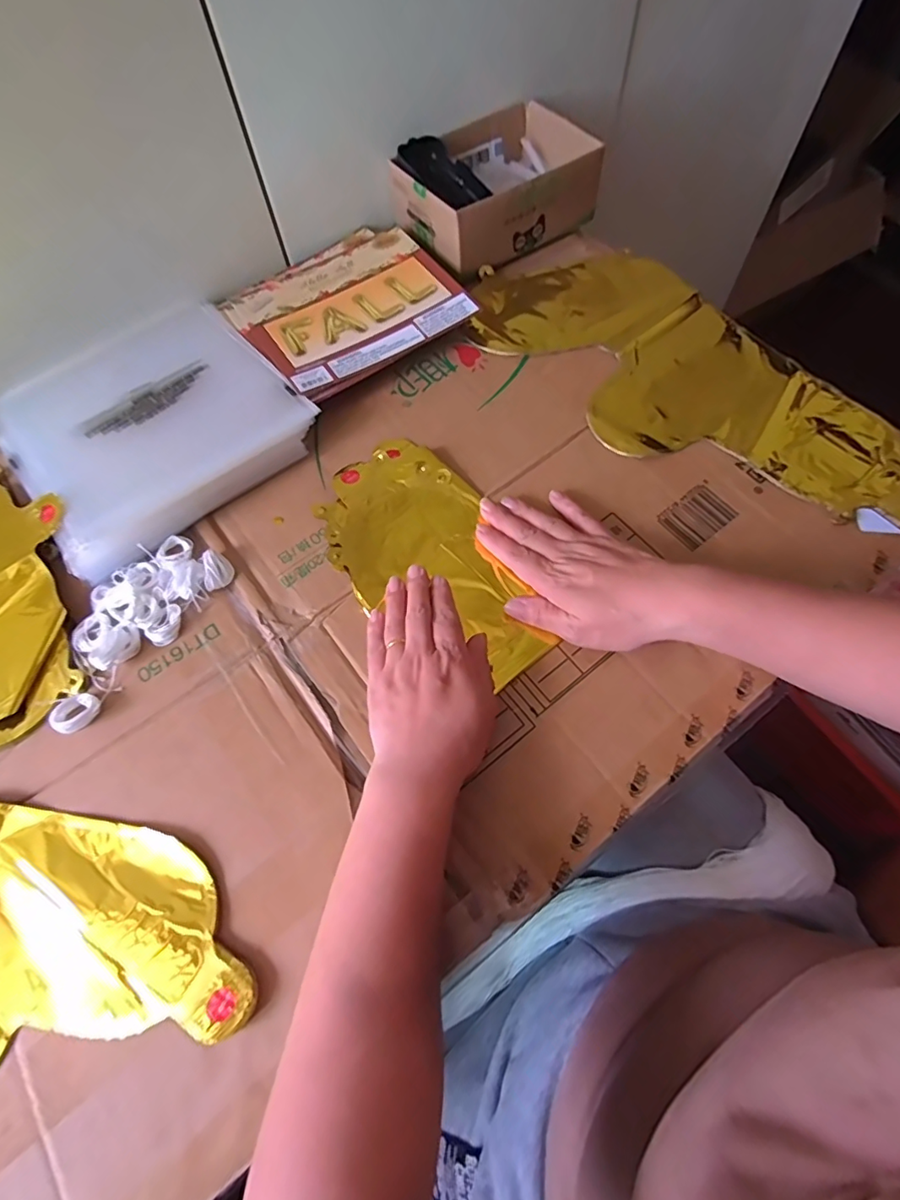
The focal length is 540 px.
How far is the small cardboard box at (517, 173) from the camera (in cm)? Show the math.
Edge pixels: (406, 231), (598, 139)
True span ~ 22.4 cm
Span in pixels = sqrt((598 - 406)**2 + (231 - 139)**2) = 213 px
Distance = focal length * true span / span in pixels = 540 * 22.4 / 213 = 56.8 cm
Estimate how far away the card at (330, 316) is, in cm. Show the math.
Edge pixels: (260, 356), (435, 259)
True span ~ 19.4 cm
Span in pixels = sqrt((435 - 260)**2 + (356 - 259)**2) = 200 px
Distance = focal length * true span / span in pixels = 540 * 19.4 / 200 = 52.4 cm
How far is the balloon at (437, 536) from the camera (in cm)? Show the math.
Edge pixels: (359, 462), (511, 681)
True span ~ 21.1 cm
Span in pixels = sqrt((511 - 359)**2 + (681 - 462)**2) = 267 px
Distance = focal length * true span / span in pixels = 540 * 21.1 / 267 = 42.7 cm
